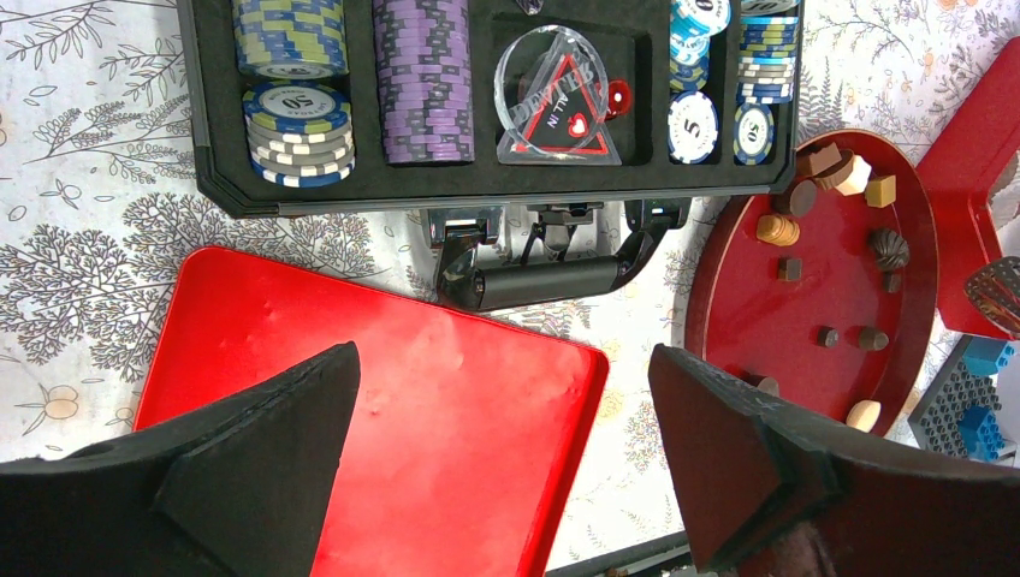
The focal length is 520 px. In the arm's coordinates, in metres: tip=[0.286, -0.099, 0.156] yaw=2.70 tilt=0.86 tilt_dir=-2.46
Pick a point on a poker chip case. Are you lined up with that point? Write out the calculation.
Poker chip case: pixel (624, 27)
Spot straight below the gripper: (387, 299)
Offset right in the image: about 0.109 m
Offset up in the image: about 0.139 m
Image right, in the arm's axes = (cos(yaw), sin(yaw)) = (cos(2.70), sin(2.70)) = (-0.904, 0.427)
Image up, in the arm's axes = (-sin(yaw), cos(yaw)) = (-0.427, -0.904)
Move = offset right * image right + offset up * image up = 0.109 * (-0.904, 0.427) + 0.139 * (-0.427, -0.904) = (-0.158, -0.079) m
New position = tip + move = (0.286, -0.099) + (-0.158, -0.079) = (0.128, -0.178) m
Length of the move = sqrt((-0.158)^2 + (-0.079)^2) = 0.177 m
Lined up (within 0.02 m)? 0.177 >= 0.02, so no
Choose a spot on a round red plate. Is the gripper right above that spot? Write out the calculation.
Round red plate: pixel (759, 315)
Spot straight below the gripper: (387, 299)
Offset right in the image: about 0.294 m
Offset up in the image: about -0.030 m
Image right, in the arm's axes = (cos(yaw), sin(yaw)) = (cos(2.70), sin(2.70)) = (-0.904, 0.427)
Image up, in the arm's axes = (-sin(yaw), cos(yaw)) = (-0.427, -0.904)
Move = offset right * image right + offset up * image up = 0.294 * (-0.904, 0.427) + (-0.030) * (-0.427, -0.904) = (-0.253, 0.153) m
New position = tip + move = (0.286, -0.099) + (-0.253, 0.153) = (0.033, 0.054) m
Length of the move = sqrt((-0.253)^2 + 0.153^2) = 0.296 m
Lined up (within 0.02 m)? 0.296 >= 0.02, so no
